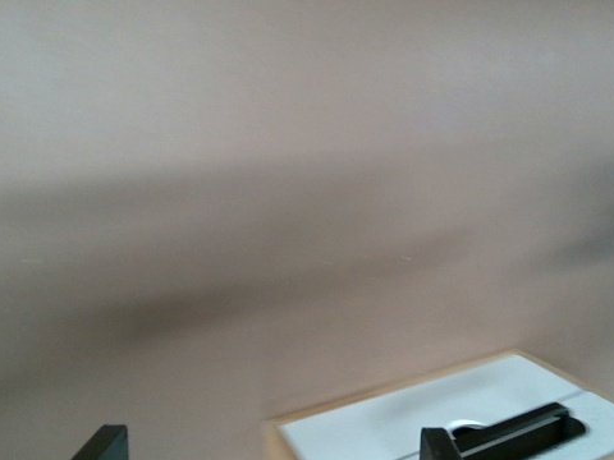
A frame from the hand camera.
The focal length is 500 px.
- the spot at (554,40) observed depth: 0.564 meters
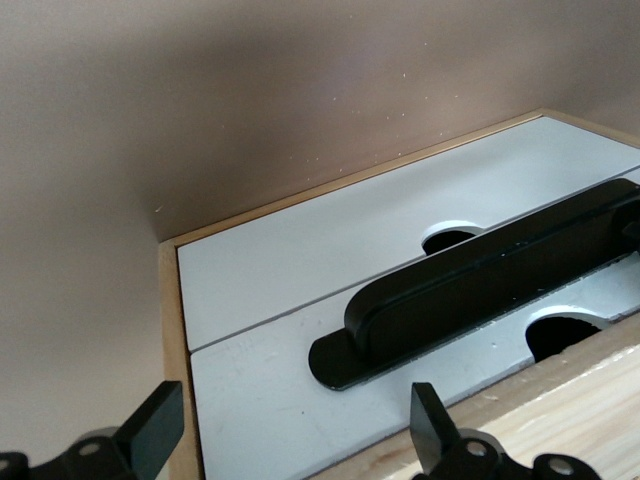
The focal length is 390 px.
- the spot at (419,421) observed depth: 0.136 meters
